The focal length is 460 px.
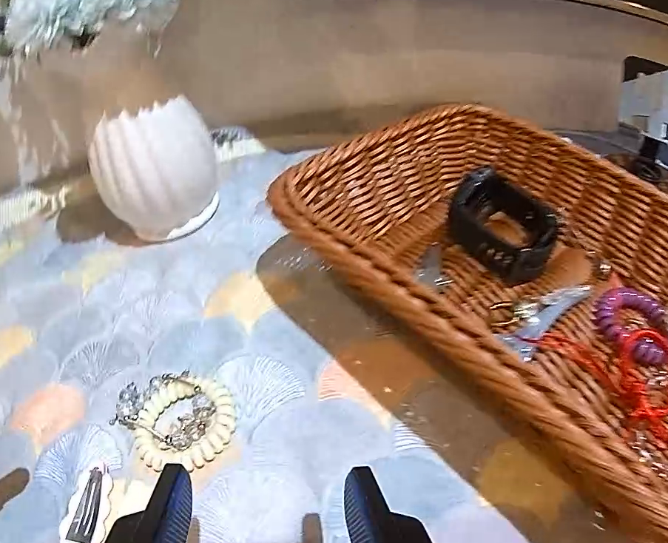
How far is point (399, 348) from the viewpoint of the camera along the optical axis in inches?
9.28

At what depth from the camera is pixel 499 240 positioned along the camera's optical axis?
224 mm

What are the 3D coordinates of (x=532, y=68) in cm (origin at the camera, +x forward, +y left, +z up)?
(39.8, -20.4, 21.2)

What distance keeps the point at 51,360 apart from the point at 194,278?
0.376ft

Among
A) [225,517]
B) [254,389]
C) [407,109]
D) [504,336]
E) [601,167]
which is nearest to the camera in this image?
[225,517]

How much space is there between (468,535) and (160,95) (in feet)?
1.024

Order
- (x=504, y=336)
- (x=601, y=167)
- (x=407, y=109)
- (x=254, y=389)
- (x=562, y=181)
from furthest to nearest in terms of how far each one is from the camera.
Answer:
(x=407, y=109), (x=562, y=181), (x=601, y=167), (x=254, y=389), (x=504, y=336)

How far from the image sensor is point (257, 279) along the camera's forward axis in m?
0.288

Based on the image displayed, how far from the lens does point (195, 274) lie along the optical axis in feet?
0.988

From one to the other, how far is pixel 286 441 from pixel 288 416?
1.4 centimetres

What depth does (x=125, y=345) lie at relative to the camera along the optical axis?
0.853ft

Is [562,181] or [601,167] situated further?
[562,181]

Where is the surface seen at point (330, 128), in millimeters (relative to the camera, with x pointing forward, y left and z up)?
(407, 0, 133)

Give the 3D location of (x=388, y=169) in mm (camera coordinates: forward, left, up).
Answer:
(290, -36, 67)

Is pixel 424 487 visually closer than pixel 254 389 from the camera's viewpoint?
Yes

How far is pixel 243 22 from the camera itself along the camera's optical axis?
35.6 centimetres

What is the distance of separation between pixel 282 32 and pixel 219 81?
7.5cm

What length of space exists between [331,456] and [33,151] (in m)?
0.433

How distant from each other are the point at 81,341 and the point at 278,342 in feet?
0.454

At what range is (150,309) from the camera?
0.282 metres

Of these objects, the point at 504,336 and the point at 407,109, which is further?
the point at 407,109

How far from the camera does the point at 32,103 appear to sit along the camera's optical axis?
1.194 ft

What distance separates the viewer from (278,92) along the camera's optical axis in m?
0.405
